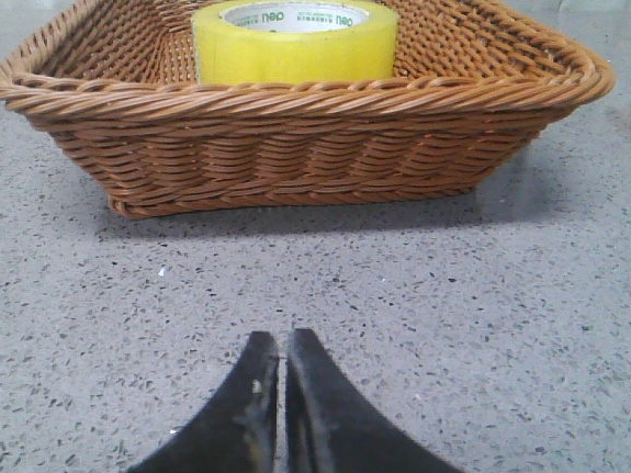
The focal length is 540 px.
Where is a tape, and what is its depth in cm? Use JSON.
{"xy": [295, 41], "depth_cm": 24.8}
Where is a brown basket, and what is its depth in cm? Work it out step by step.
Location: (281, 132)
Edges: (10, 109), (573, 109)
Apparent size = 573 − 10 = 563 px
Real size ≈ 20.4 cm
Depth = focal length × real size ÷ apparent size = 540 × 20.4 ÷ 563 = 19.6 cm
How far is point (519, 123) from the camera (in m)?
0.209
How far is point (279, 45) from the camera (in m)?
0.249
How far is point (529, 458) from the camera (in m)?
0.148
